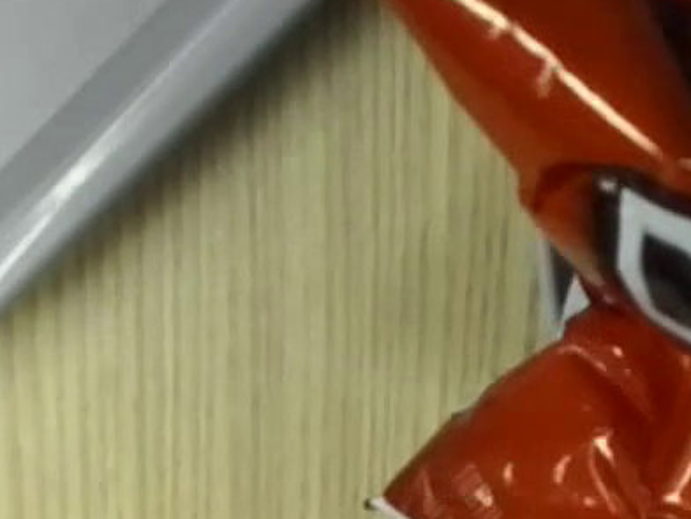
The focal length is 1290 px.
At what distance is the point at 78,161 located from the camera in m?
0.241

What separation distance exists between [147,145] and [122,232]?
2.9 cm

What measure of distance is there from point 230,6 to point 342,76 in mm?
24

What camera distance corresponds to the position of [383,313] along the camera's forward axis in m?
0.246

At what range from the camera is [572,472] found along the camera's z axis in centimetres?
16.6

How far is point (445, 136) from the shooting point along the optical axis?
0.772 ft

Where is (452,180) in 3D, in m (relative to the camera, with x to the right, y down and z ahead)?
(0.020, -0.014, 0.237)

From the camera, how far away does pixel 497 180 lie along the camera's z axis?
23.4cm

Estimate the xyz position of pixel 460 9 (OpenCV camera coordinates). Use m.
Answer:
(0.013, -0.027, 0.142)

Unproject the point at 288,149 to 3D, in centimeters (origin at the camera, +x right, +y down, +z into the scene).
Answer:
(-1.0, -2.0, 24.4)

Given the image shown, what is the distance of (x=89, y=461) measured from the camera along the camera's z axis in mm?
271

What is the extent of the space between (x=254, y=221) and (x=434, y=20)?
111 mm

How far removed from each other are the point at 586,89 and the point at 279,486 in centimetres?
14.3

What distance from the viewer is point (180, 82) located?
23.0 centimetres

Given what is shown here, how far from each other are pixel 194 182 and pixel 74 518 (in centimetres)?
7.6

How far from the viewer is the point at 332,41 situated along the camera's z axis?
23.8cm

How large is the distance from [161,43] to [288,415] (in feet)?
0.239

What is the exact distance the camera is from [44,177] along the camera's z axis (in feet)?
0.804
